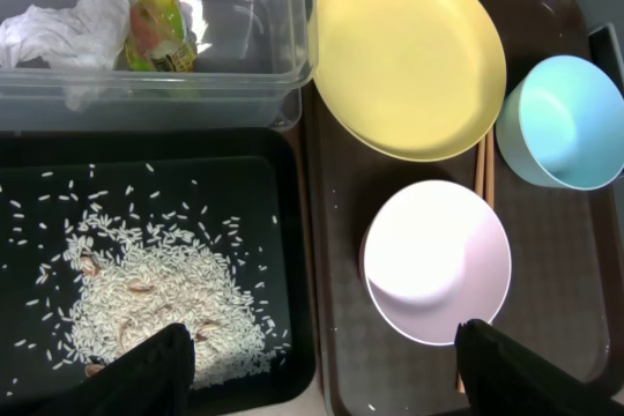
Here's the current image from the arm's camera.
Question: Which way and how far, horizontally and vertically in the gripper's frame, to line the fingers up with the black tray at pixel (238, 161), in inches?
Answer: Left: 2.6 inches, down: 1.0 inches

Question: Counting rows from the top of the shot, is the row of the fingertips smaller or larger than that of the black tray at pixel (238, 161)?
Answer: Larger

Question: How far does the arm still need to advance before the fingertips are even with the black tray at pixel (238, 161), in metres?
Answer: 0.212 metres

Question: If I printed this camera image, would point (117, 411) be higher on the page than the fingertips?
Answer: No

